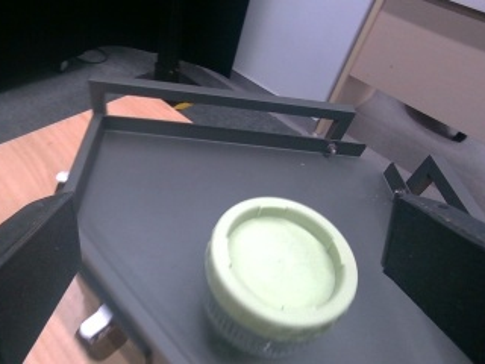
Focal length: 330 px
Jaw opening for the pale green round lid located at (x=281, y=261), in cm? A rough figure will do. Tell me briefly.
Approximately 7 centimetres.
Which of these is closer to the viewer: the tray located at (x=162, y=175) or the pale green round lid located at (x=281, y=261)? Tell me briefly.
The pale green round lid is nearer the lens.
